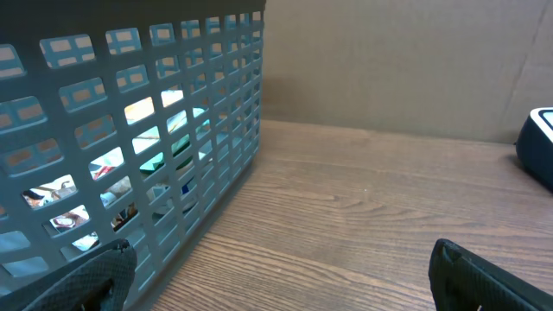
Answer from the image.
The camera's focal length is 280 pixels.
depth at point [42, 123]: 0.146 m
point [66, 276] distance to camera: 0.066 m
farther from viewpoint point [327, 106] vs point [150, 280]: Point [327, 106]
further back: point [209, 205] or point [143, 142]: Point [209, 205]
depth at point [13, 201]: 0.142 m
